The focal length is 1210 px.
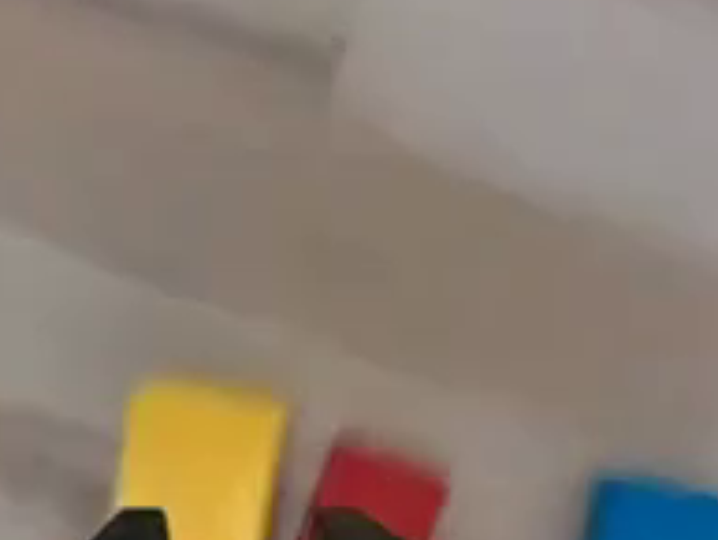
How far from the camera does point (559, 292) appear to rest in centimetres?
25.7

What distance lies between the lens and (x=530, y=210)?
0.846ft

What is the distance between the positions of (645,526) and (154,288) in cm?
10.9

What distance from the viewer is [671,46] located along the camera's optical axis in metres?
0.26

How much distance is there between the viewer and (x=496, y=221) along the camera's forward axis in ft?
0.85

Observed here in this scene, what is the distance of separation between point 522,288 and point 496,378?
19 millimetres

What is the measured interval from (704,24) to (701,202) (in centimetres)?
3.5

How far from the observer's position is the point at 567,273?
257 millimetres

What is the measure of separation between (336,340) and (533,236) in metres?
0.04

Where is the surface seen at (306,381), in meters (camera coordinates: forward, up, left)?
(0.257, -0.024, 0.012)

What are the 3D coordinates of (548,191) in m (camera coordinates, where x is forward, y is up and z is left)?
(0.258, 0.015, -0.037)

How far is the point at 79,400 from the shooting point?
25.7 centimetres

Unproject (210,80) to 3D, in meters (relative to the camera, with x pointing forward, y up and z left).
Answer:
(0.259, 0.040, 0.032)

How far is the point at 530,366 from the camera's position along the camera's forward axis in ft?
0.84

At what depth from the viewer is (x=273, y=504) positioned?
0.768 feet

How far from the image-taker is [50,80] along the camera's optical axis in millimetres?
259

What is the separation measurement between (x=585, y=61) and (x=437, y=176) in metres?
0.04

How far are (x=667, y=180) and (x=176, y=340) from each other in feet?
0.34
